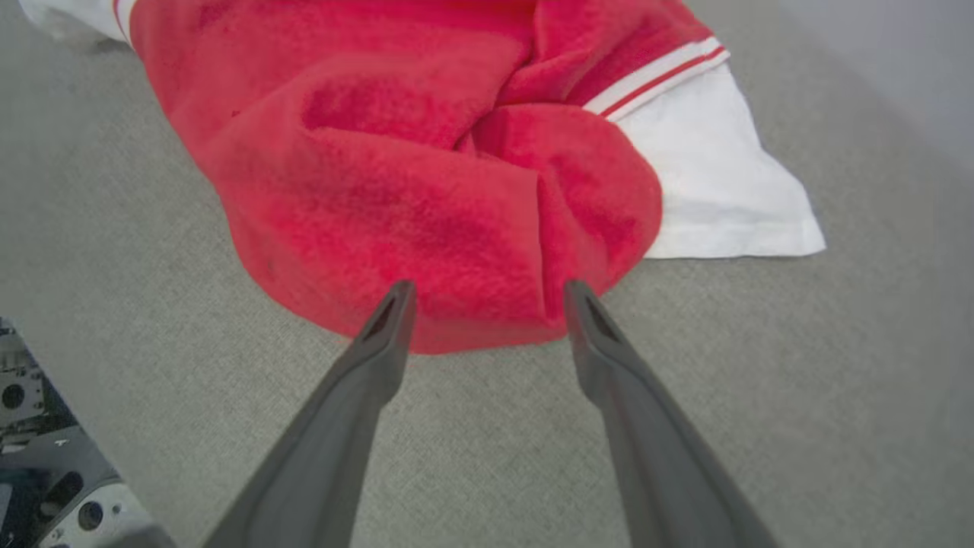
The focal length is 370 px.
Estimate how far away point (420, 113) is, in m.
0.144
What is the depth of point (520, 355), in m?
0.171
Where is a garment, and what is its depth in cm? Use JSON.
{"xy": [374, 97], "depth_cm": 13.8}
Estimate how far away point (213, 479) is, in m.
0.164
